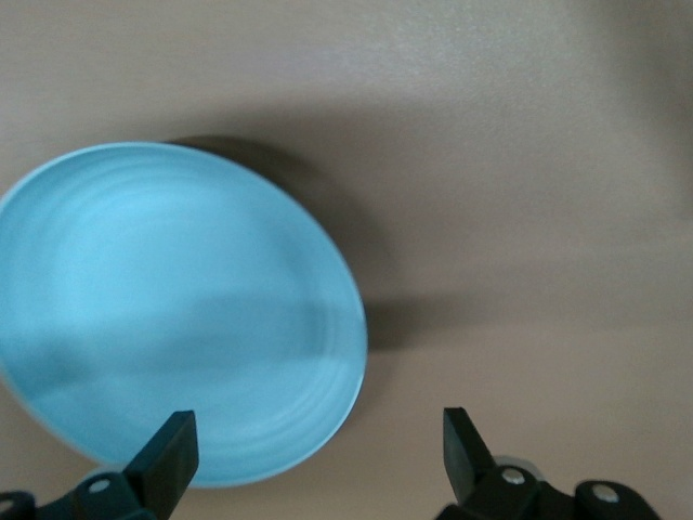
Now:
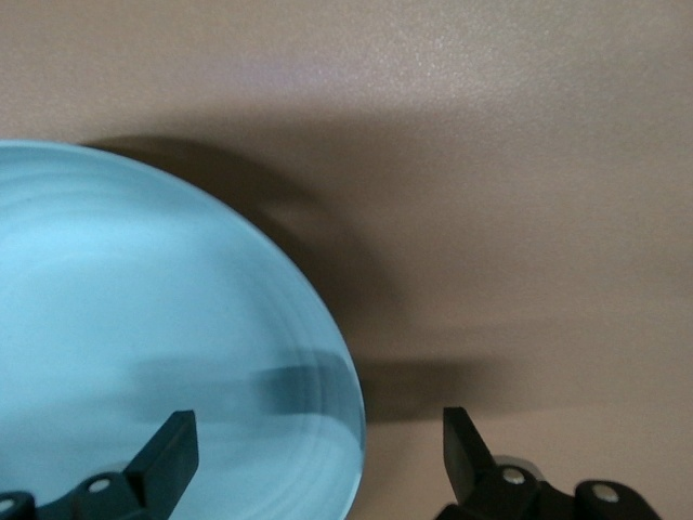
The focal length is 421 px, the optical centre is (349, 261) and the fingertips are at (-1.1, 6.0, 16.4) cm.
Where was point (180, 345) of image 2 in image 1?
[229, 285]
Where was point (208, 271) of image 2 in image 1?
[252, 231]
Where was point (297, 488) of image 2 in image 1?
[314, 396]
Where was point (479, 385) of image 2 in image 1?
[448, 314]
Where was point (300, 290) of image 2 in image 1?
[323, 247]
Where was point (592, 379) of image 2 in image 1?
[537, 308]
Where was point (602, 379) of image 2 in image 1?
[545, 308]
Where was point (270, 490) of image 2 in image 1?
[296, 396]
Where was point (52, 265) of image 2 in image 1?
[138, 229]
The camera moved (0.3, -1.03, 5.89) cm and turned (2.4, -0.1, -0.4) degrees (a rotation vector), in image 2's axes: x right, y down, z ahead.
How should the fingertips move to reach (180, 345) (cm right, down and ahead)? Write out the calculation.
Same point in image 1: (229, 285)
Lens distortion: small
Without the rotation = (229, 285) rotated by (-2.4, 0.1, 0.4) degrees = (229, 302)
Shift in x = 229 − 180 = 49 px
Pixels from centre = 229 − 349 = -120 px
Depth = (focal length × move right − pixels from centre × move ahead) ÷ shift = (421 × 0.3 − (-120) × 5.89) ÷ 49 = (126.3 − (-706.8)) ÷ 49 = 833.1 ÷ 49 = 17.0 cm
Right of the camera = (x − centre x) × depth ÷ focal length = (180 − 349) × 17.0 ÷ 421 = -6.8 cm
Down from the camera = (y − centre y) × depth ÷ focal length = (345 − 261) × 17.0 ÷ 421 = 3.4 cm
Offset = (right, down, depth) − fingertips = (-6.8, 3.4, 17.0) − (-1.1, 6.0, 16.4) = (-5.7, -2.6, 0.6) cm
Is that point where the fingertips would close? no
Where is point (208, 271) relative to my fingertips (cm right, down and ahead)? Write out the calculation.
Same point in image 1: (252, 231)
Lens distortion: small
Without the rotation = (252, 231) rotated by (-2.4, 0.1, 0.4) degrees = (253, 248)
Shift in x = 253 − 208 = 45 px
Pixels from centre = 253 − 349 = -96 px
Depth = (focal length × move right − pixels from centre × move ahead) ÷ shift = (421 × 0.3 − (-96) × 5.89) ÷ 45 = (126.3 − (-565.44)) ÷ 45 = 691.74 ÷ 45 = 15.4 cm
Right of the camera = (x − centre x) × depth ÷ focal length = (208 − 349) × 15.4 ÷ 421 = -5.2 cm
Down from the camera = (y − centre y) × depth ÷ focal length = (271 − 261) × 15.4 ÷ 421 = 0.4 cm
Offset = (right, down, depth) − fingertips = (-5.2, 0.4, 15.4) − (-1.1, 6.0, 16.4) = (-4.1, -5.6, -1.0) cm
Is that point where the fingertips would close? no
